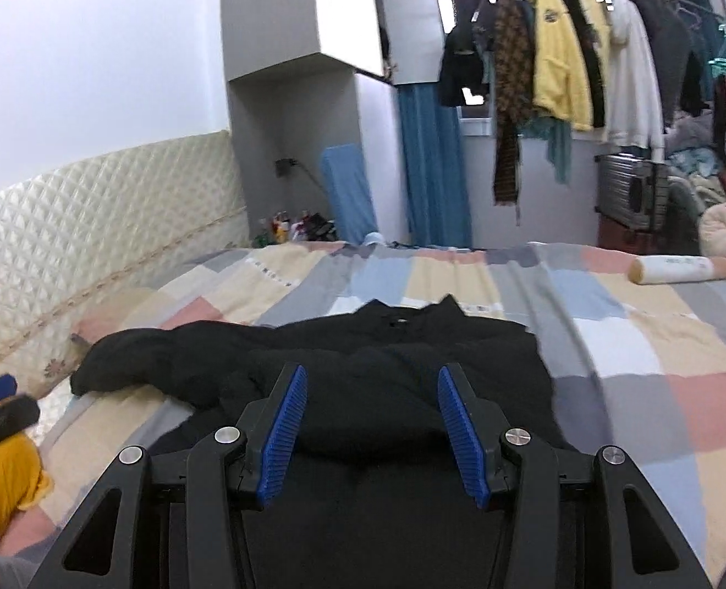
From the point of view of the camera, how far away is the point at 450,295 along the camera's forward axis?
0.655m

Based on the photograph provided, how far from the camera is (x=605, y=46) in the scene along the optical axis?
31.21 inches

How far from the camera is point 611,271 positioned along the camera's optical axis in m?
0.734

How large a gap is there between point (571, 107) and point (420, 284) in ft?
3.118

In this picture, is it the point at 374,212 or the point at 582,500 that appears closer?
the point at 582,500

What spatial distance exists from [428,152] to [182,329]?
6.277ft

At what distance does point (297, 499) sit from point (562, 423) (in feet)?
1.135

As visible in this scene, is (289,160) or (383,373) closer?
(383,373)

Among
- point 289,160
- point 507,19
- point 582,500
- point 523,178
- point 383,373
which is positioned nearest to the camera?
point 582,500

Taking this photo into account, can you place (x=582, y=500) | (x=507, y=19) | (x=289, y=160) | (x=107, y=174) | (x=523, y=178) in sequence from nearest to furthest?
(x=582, y=500)
(x=107, y=174)
(x=507, y=19)
(x=289, y=160)
(x=523, y=178)

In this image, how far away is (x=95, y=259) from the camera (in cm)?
70.8

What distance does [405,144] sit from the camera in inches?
79.78

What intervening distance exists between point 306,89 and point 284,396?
1642 millimetres

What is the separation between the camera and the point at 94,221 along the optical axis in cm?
69.2

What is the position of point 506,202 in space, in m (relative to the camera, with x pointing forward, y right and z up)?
(1.390, 0.650, 0.413)

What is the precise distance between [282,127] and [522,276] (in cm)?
134.0

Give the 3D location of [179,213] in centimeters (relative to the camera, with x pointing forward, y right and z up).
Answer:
(98.2, -61.4, 26.5)

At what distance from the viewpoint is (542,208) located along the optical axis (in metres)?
2.043

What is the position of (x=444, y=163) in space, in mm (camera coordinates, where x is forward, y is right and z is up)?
(2035, 531, 850)

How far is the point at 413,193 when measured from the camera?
216.0cm

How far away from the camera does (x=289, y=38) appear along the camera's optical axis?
3.183ft

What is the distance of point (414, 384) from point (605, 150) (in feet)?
7.592

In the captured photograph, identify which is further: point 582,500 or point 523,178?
point 523,178
